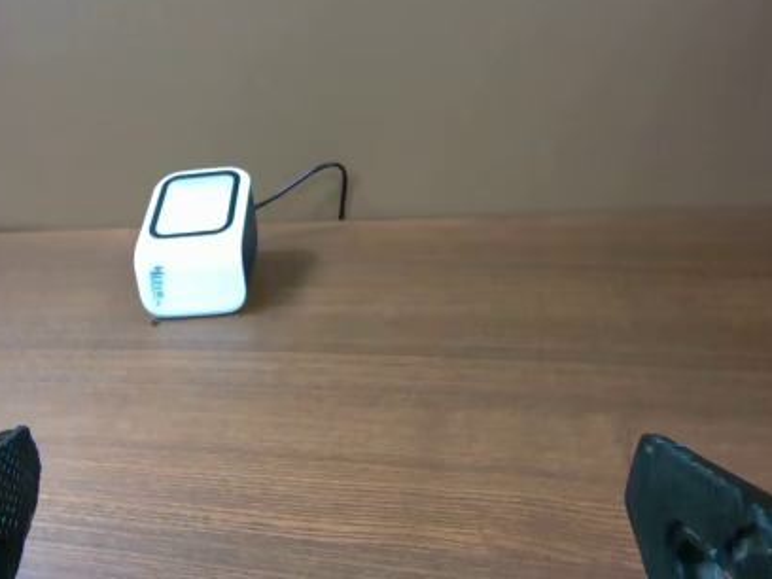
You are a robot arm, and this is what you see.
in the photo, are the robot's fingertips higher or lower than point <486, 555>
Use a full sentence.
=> In the photo, the robot's fingertips appear higher than point <486, 555>.
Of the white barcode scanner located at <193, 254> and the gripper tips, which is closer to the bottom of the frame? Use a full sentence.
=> The gripper tips are nearer the bottom of the frame than the white barcode scanner located at <193, 254>.
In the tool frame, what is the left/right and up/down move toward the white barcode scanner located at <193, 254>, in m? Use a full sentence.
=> The alignment correction needed for the white barcode scanner located at <193, 254> in the gripper frame is 0.112 m to the left and 0.143 m down.
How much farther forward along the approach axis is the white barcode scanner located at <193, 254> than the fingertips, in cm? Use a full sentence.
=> The along-axis distance from the fingertips to the white barcode scanner located at <193, 254> works out to 36.2 cm.
